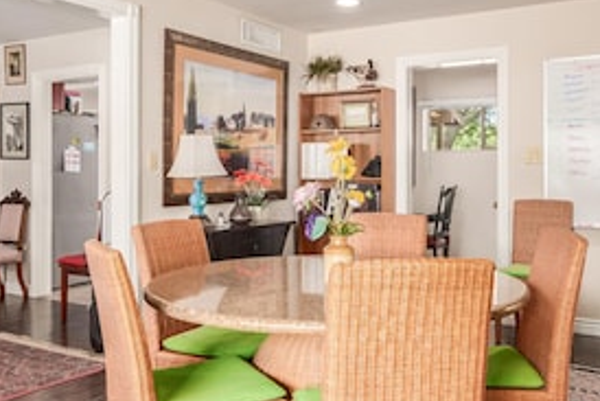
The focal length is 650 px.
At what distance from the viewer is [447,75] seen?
700 centimetres

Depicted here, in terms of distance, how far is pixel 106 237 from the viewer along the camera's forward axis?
18.0 ft

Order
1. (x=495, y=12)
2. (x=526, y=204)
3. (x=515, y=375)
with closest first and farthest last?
(x=515, y=375) < (x=526, y=204) < (x=495, y=12)

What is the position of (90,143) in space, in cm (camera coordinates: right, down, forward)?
(-205, -57, 642)

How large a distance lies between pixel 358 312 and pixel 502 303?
71 cm

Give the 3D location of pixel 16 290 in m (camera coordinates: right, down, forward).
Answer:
(-2.64, 0.82, 6.20)

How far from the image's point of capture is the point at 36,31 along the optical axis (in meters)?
5.63

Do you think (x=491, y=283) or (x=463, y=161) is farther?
(x=463, y=161)

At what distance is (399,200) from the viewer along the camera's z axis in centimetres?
539

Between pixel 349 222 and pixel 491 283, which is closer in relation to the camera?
pixel 491 283

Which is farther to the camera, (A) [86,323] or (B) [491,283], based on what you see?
(A) [86,323]

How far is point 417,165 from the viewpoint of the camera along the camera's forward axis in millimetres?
7066

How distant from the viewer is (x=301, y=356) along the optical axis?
218cm

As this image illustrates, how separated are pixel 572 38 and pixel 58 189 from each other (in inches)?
181

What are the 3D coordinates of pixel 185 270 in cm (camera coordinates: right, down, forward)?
(-46, 28, 268)

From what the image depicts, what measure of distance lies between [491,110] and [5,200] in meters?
4.93

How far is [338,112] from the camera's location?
5.57 metres

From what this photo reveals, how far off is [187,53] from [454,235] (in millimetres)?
3704

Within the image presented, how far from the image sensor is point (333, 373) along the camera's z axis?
155 cm

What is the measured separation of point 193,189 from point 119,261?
2756 millimetres

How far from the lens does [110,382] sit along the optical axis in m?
2.00

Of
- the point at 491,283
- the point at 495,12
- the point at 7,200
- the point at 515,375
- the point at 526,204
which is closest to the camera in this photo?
the point at 491,283

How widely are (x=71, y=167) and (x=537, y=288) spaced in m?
4.93
